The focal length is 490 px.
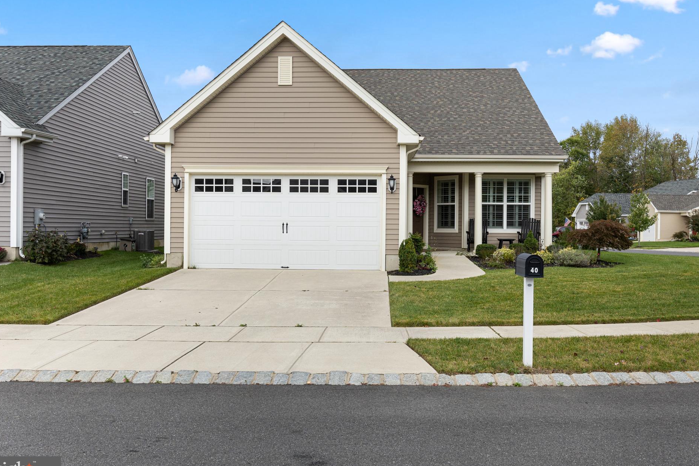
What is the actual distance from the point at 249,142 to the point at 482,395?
10.5m

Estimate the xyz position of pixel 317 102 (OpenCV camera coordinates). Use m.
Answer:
(-0.87, -3.58, 13.46)

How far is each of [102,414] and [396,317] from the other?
4842 millimetres

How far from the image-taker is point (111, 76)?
1958 cm

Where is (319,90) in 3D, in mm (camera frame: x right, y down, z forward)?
(-816, -3910, 13464)

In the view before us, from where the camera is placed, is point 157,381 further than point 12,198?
No

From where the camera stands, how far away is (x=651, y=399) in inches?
183

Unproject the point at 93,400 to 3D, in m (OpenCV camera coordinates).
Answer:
(-2.43, 1.60, 4.77)

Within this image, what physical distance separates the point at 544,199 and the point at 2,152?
1701cm

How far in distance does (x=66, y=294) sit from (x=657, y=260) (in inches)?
640

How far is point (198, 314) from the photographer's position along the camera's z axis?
28.8 feet

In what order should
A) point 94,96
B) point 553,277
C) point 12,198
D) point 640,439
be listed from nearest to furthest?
point 640,439 → point 553,277 → point 12,198 → point 94,96

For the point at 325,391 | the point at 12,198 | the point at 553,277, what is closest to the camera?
the point at 325,391

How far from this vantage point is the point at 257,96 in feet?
44.4

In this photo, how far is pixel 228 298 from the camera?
1009cm

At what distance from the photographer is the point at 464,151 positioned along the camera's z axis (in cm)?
1652

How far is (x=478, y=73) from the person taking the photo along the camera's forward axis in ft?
70.6

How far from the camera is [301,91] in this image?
44.2ft

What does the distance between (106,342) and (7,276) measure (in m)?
7.45

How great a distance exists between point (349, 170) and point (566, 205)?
144 ft

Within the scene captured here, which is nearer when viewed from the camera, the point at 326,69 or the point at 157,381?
the point at 157,381

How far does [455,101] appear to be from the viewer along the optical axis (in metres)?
19.8

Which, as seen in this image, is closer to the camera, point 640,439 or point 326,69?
point 640,439
